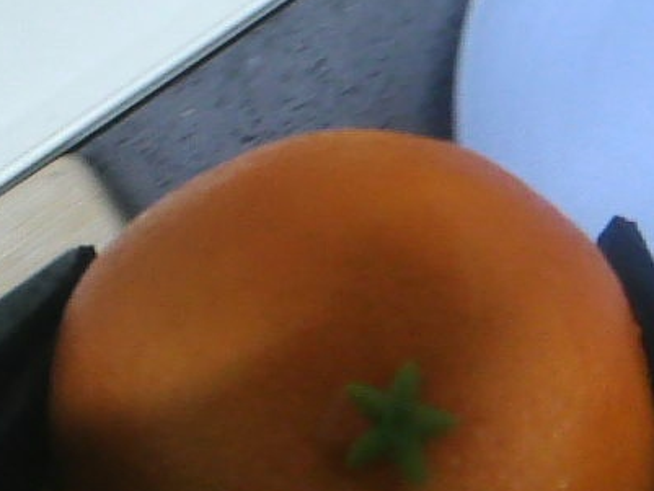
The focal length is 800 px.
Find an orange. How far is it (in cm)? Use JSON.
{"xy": [327, 261], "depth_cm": 8.1}
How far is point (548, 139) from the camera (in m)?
0.22
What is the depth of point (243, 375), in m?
0.07
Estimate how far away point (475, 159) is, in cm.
9.8
